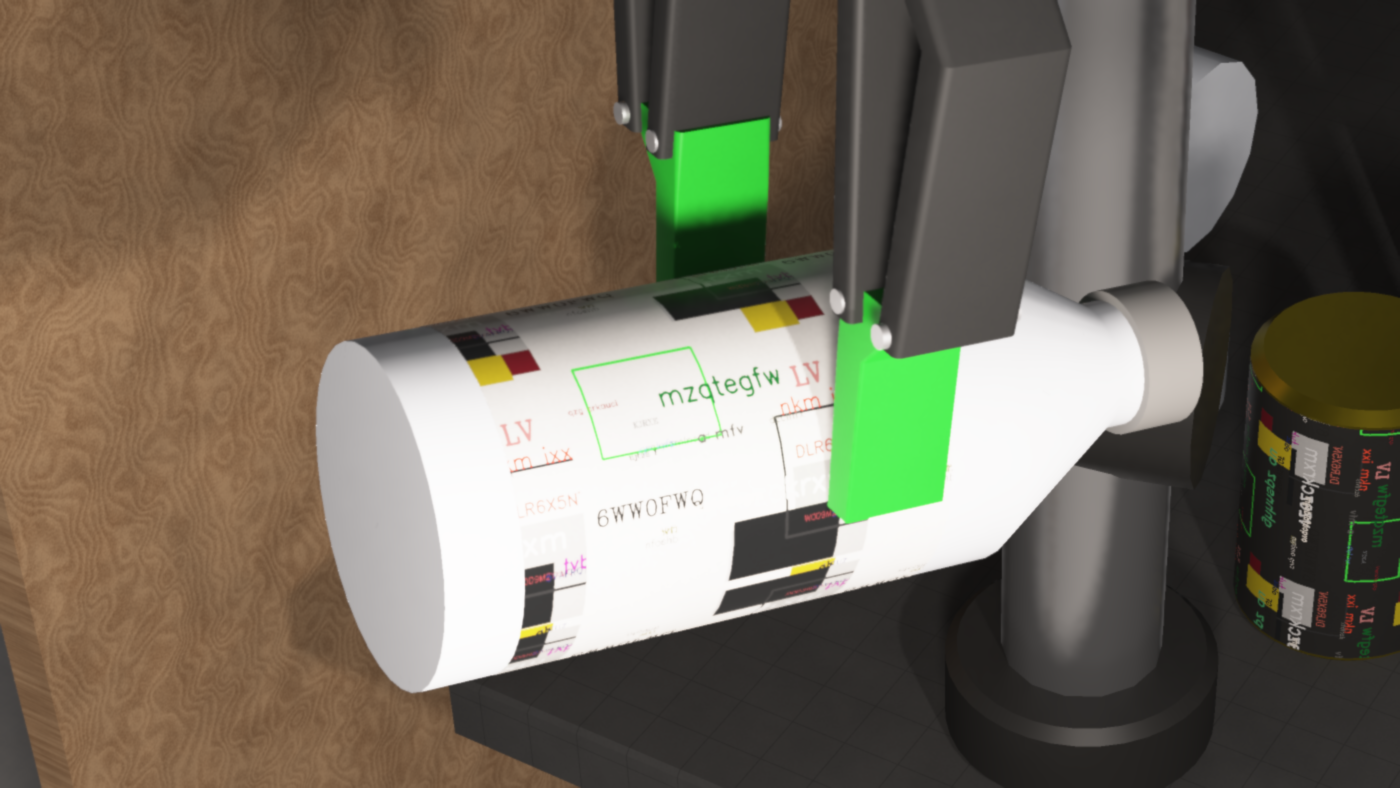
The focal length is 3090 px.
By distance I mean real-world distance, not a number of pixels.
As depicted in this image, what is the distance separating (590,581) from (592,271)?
3.085ft

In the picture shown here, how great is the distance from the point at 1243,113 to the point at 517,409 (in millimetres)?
618

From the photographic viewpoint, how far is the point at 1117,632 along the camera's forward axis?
1.00 m

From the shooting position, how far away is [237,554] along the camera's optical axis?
4.296 ft

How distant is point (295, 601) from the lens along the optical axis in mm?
1358

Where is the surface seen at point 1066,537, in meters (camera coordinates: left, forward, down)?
(-0.115, 0.971, 0.045)

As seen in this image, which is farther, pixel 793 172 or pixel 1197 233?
pixel 793 172

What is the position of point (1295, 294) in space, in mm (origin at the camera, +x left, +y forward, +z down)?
(-239, 1240, -40)

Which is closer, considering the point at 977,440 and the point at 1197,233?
the point at 977,440

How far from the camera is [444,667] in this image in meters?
0.56

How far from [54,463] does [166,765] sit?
0.18 metres

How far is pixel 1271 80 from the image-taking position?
1.37 meters

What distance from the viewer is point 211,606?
130.5 cm

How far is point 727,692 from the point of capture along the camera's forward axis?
3.516 feet

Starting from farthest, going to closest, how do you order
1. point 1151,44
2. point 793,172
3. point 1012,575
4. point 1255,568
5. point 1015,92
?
point 793,172 → point 1255,568 → point 1012,575 → point 1151,44 → point 1015,92

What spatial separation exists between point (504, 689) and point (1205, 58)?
331 millimetres

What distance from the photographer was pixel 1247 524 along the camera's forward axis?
1.06 m

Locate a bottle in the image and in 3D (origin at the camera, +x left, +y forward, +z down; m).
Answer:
(684,459), at (0.003, 0.559, 0.012)
